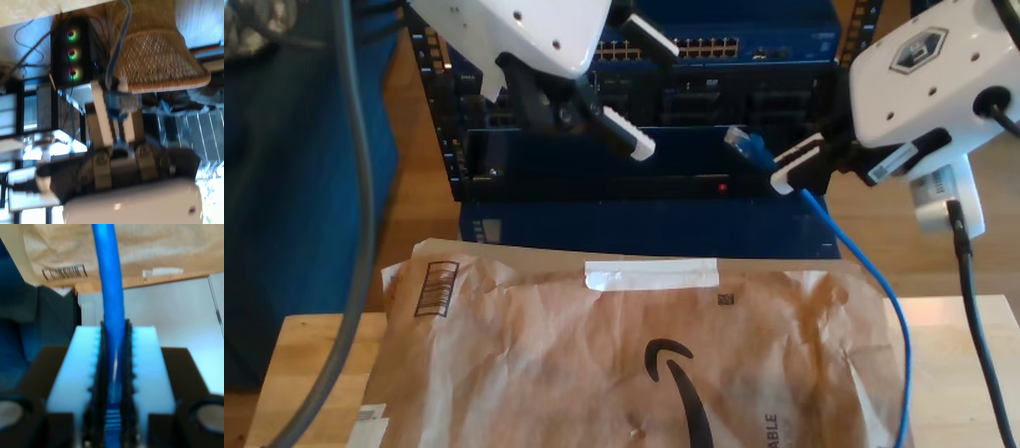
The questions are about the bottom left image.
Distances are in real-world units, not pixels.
[request] How far is it from point <180, 302> over to point <204, 370>?
[reply] 0.47 metres.
[request] How far off is point <165, 339> from whoever took this picture?
[reply] 1.75 metres.
[request] Point <220, 295> is how far from point <202, 359>?
[reply] 0.45 metres.
[request] If I'm looking through this camera, how far away is point <207, 294>?
[reply] 1.82 metres.
[request] Which of point <202, 359> and point <29, 294> is at the front, depth-wise?
[reply] Point <29, 294>.
[request] So how far away from us is point <220, 295> in this picture?
[reply] 1.80 metres.
